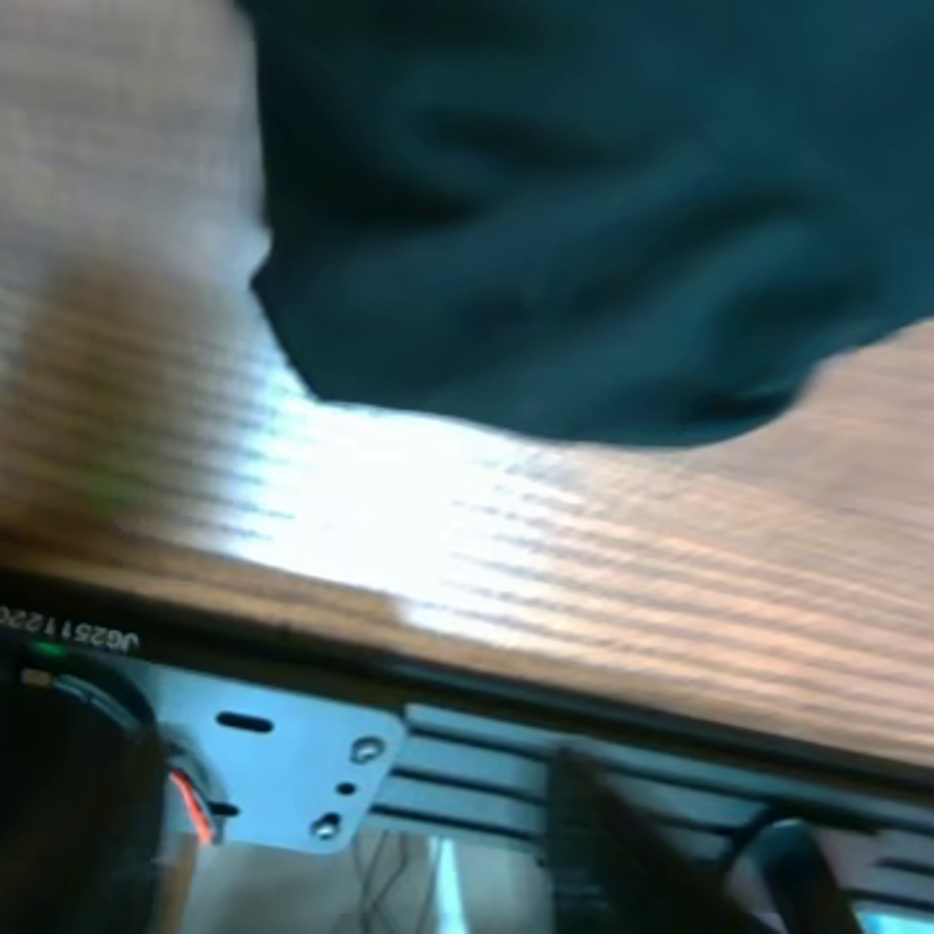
Identify whether the black fabric seen at (x=626, y=198) is left or right of the gripper in the image.
right
up or down in the picture so the gripper points at the black fabric seen at (x=626, y=198)
up
Suppose you drive the end effector forward by 5 centimeters. Would you still come up short of the black fabric seen at (x=626, y=198)? Reply YES or NO.
YES
